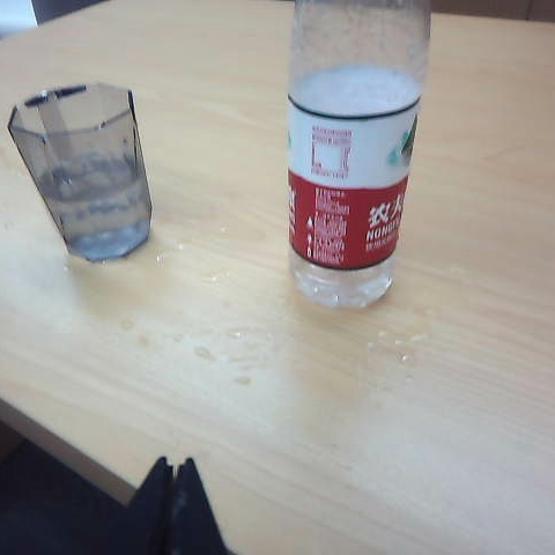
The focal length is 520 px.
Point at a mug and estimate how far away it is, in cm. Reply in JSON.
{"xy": [83, 172], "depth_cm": 32.9}
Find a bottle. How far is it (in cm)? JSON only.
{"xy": [353, 162], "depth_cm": 24.4}
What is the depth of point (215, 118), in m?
0.554
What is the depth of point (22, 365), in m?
0.305
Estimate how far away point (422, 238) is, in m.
0.369
